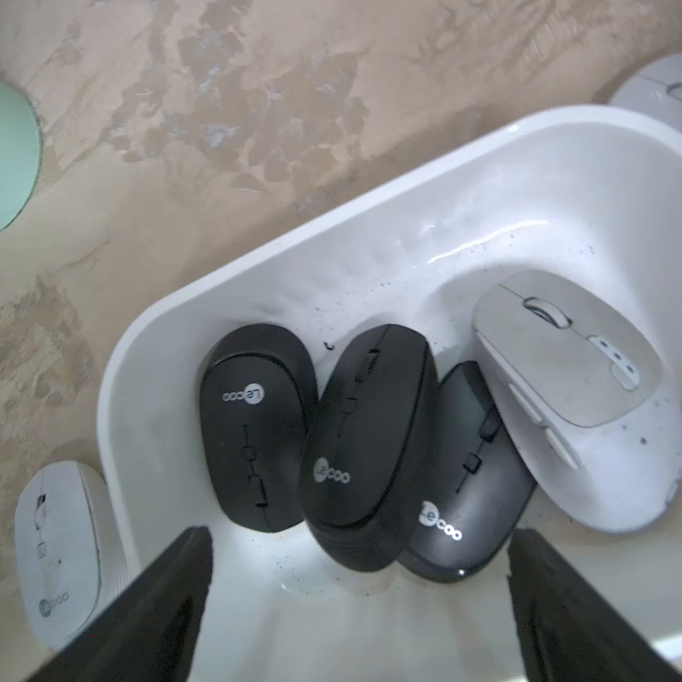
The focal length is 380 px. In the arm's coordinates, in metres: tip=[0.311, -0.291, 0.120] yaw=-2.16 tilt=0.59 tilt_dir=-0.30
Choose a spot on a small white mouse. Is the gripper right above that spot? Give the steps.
Small white mouse: pixel (583, 394)
Where the gripper would land: (389, 487)
Gap right in the picture ≈ 0.070 m
Gap up in the picture ≈ 0.032 m
Picture right, in the arm's axes = (cos(yaw), sin(yaw)) = (cos(-2.16), sin(-2.16)) = (-0.556, -0.831)
Picture up, in the arm's axes = (-sin(yaw), cos(yaw)) = (0.831, -0.556)
Move = gap right × picture right + gap up × picture up = 0.070 × (-0.556, -0.831) + 0.032 × (0.831, -0.556) = (-0.012, -0.076) m
Goal = tip + move = (0.311, -0.291) + (-0.012, -0.076) = (0.299, -0.367) m
Length of the move = √((-0.012)² + (-0.076)²) = 0.077 m
Lined up (within 0.02 m)? 0.077 ≥ 0.02, so no
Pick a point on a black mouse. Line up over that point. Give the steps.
Black mouse: pixel (371, 429)
Where the gripper would land: (389, 487)
Gap right in the picture ≈ -0.009 m
Gap up in the picture ≈ 0.018 m
Picture right, in the arm's axes = (cos(yaw), sin(yaw)) = (cos(-2.16), sin(-2.16)) = (-0.556, -0.831)
Picture up, in the arm's axes = (-sin(yaw), cos(yaw)) = (0.831, -0.556)
Move = gap right × picture right + gap up × picture up = -0.009 × (-0.556, -0.831) + 0.018 × (0.831, -0.556) = (0.020, -0.003) m
Goal = tip + move = (0.311, -0.291) + (0.020, -0.003) = (0.331, -0.294) m
Length of the move = √(0.020² + (-0.003)²) = 0.02022 m
Lined up before moving (within 0.02 m)? 0.02022 ≥ 0.02, so no
